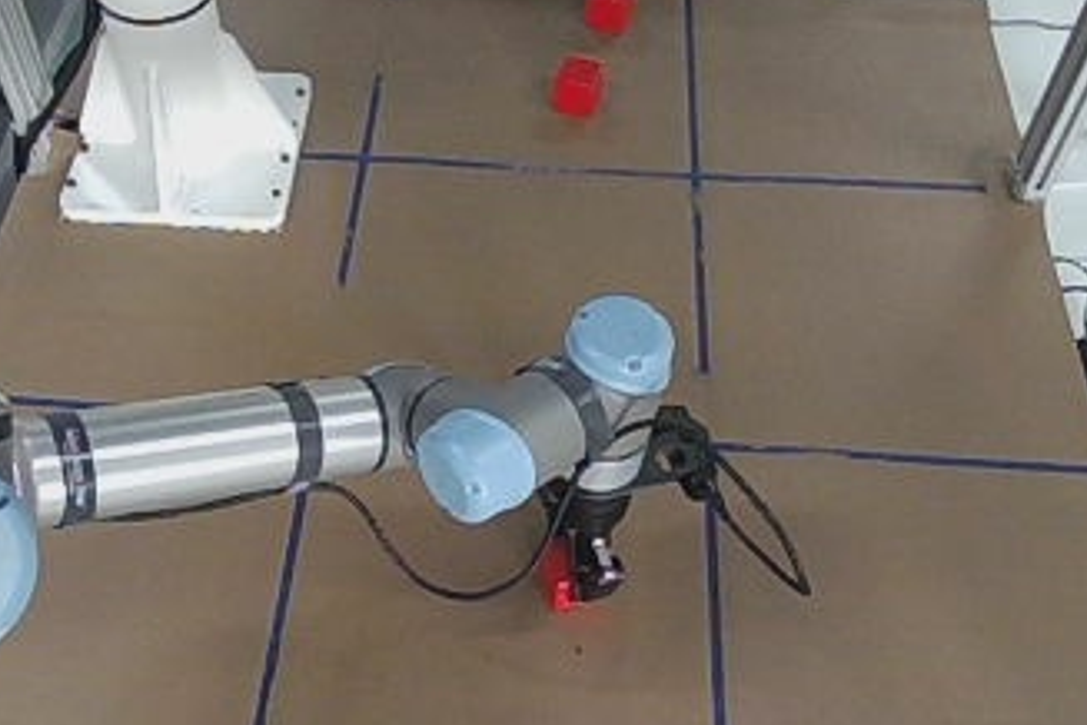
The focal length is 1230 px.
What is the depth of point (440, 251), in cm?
139.5
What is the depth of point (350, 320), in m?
1.335
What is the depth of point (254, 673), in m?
1.093
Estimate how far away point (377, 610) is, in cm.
112.9
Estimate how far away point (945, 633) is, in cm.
111.7
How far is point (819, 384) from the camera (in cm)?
128.6
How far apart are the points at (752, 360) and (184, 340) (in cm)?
60.8
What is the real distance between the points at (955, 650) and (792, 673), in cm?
15.3
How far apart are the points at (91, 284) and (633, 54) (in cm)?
75.6
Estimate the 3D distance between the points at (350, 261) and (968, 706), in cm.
78.9
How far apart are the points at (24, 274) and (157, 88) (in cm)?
25.4
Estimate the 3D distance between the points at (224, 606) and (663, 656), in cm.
40.3
